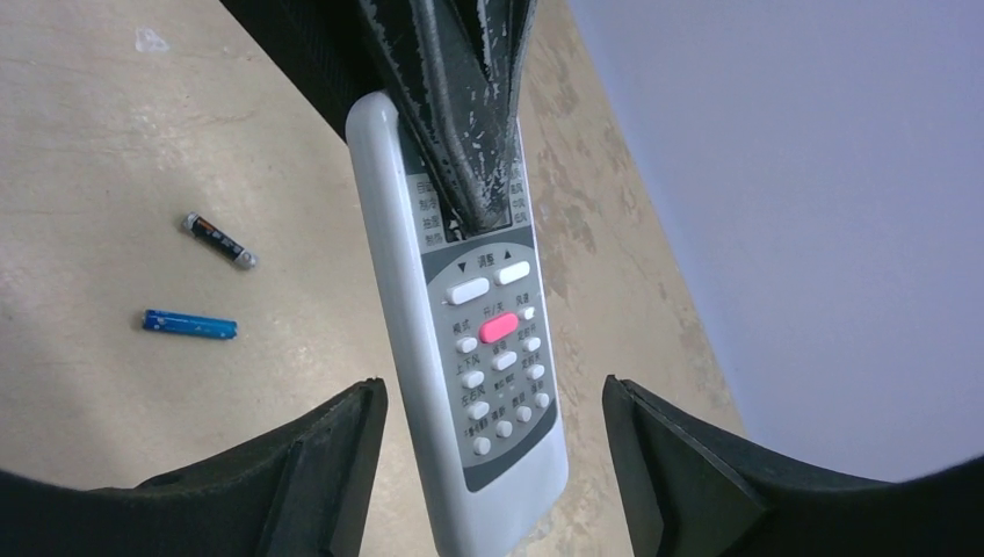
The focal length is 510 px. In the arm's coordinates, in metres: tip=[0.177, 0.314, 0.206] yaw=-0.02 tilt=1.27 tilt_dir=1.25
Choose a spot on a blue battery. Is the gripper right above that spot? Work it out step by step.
Blue battery: at (161, 322)
Going straight down, the gripper lands at: (495, 374)
Offset right in the picture: about -0.056 m
Offset up in the picture: about 0.042 m
Picture right, in the arm's axes = (cos(yaw), sin(yaw)) = (cos(-0.02), sin(-0.02)) = (1.000, -0.020)
Picture up, in the arm's axes = (-sin(yaw), cos(yaw)) = (0.020, 1.000)
Move = offset right * picture right + offset up * picture up = -0.056 * (1.000, -0.020) + 0.042 * (0.020, 1.000) = (-0.055, 0.043) m
Target = tip + move = (0.177, 0.314) + (-0.055, 0.043) = (0.122, 0.357) m
Distance to move = sqrt((-0.055)^2 + 0.043^2) = 0.070 m
Lined up (within 0.02 m)? 0.070 >= 0.02, so no
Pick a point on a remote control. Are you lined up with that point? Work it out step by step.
Remote control: at (460, 284)
Going straight down, the gripper lands at: (495, 374)
Offset right in the picture: about -0.024 m
Offset up in the picture: about 0.019 m
Picture right, in the arm's axes = (cos(yaw), sin(yaw)) = (cos(-0.02), sin(-0.02)) = (1.000, -0.020)
Picture up, in the arm's axes = (-sin(yaw), cos(yaw)) = (0.020, 1.000)
Move = offset right * picture right + offset up * picture up = -0.024 * (1.000, -0.020) + 0.019 * (0.020, 1.000) = (-0.024, 0.019) m
Target = tip + move = (0.177, 0.314) + (-0.024, 0.019) = (0.153, 0.333) m
Distance to move = sqrt((-0.024)^2 + 0.019^2) = 0.031 m
Lined up (within 0.02 m)? 0.031 >= 0.02, so no
